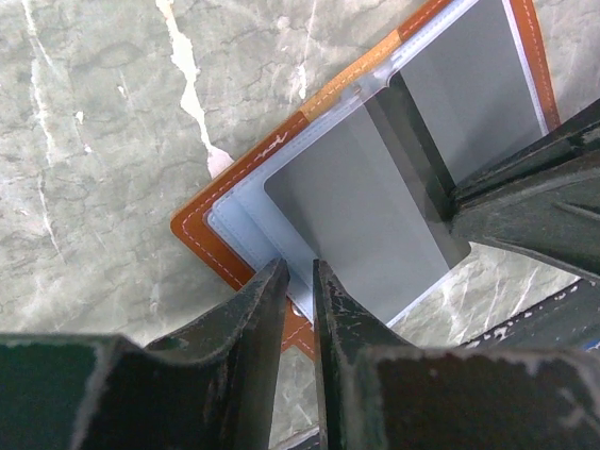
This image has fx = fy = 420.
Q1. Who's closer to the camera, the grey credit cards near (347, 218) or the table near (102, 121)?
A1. The table.

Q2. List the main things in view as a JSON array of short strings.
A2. ["brown-edged card holder", "grey cards", "black gripper fingers", "grey marbled surface"]

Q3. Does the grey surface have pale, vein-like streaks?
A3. Yes, it does.

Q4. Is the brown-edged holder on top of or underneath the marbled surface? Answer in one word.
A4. top

